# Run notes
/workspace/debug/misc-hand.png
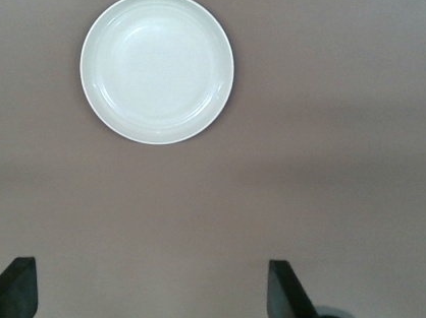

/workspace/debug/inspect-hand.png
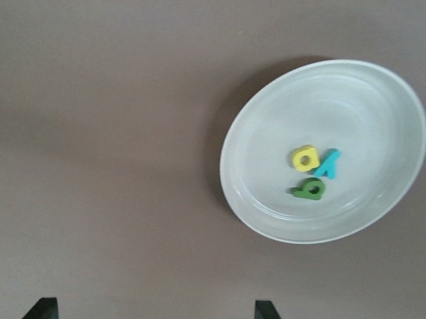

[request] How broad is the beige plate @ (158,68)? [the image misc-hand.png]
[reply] 0.199 metres.
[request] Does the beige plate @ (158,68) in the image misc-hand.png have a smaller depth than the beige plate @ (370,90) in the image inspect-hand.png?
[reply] No.
